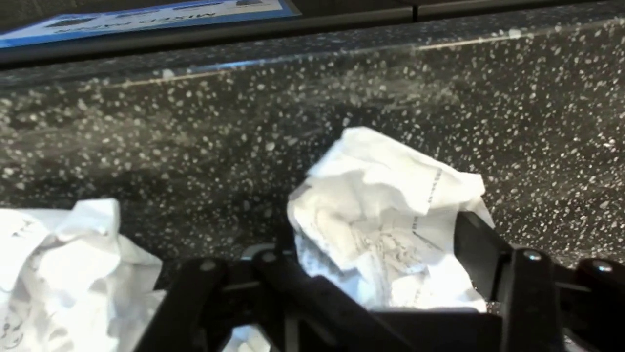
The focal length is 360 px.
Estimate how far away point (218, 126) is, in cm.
13.3
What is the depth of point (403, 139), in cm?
14.7
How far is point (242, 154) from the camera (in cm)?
14.0
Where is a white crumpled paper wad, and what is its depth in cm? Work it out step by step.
Position in the image: (385, 210)
Opposite edges: (287, 209), (453, 226)
Size in the image = sqrt((453 - 287)**2 + (226 - 209)**2) = 167 px
Actual size ~ 7.0 cm
Distance = focal length * actual size / size in the image = 360 * 7.0 / 167 = 15.1 cm
